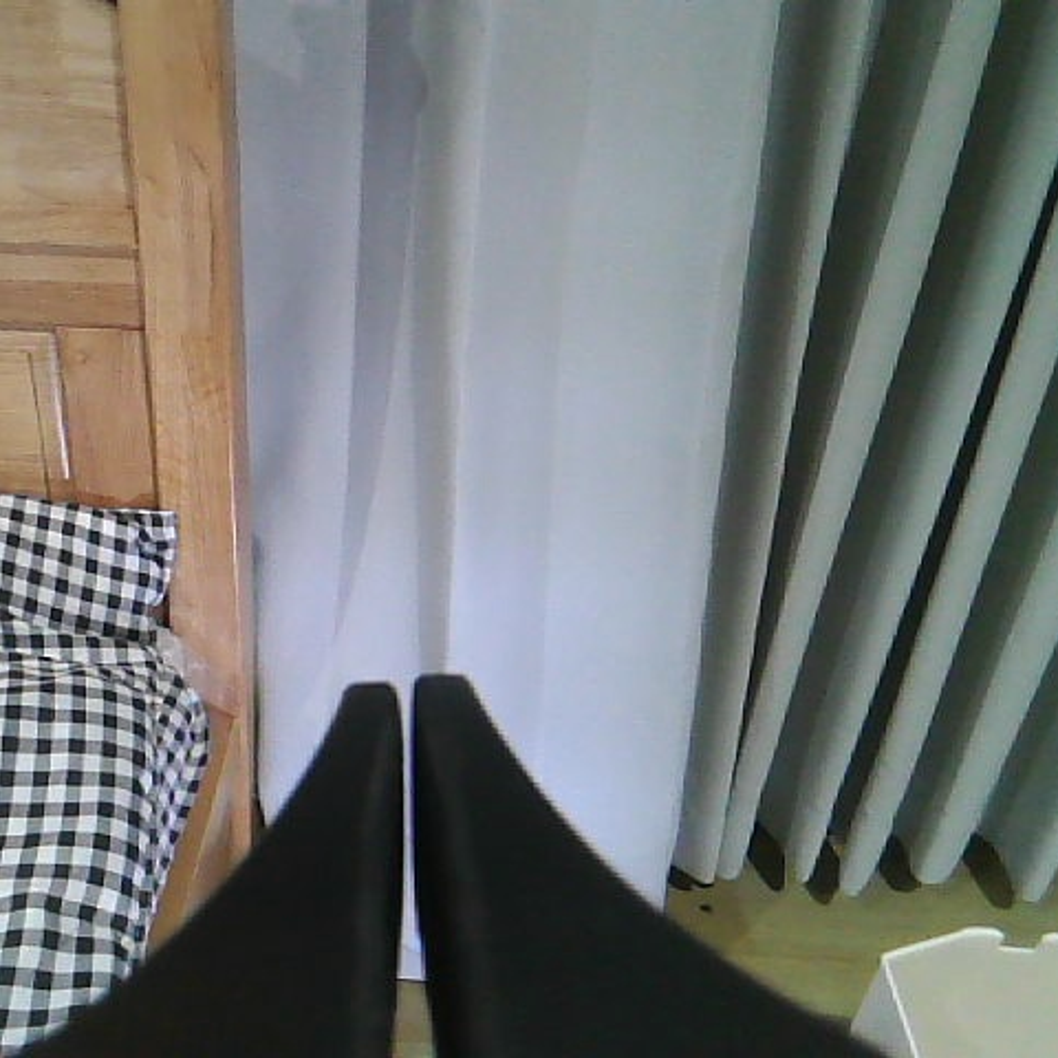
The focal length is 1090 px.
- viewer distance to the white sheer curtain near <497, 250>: 0.83 metres
